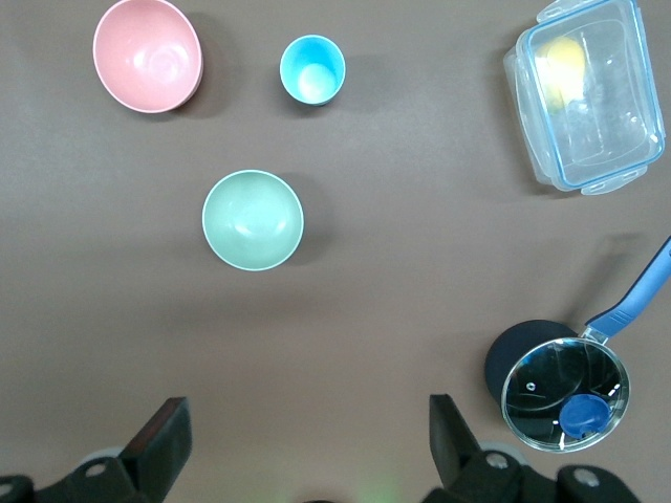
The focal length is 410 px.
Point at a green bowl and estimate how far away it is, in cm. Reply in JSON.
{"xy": [253, 212], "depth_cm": 57.0}
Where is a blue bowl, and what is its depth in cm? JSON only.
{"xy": [312, 62], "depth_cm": 54.1}
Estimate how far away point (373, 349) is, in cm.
62.7
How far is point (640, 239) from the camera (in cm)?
58.5
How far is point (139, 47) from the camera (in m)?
0.532
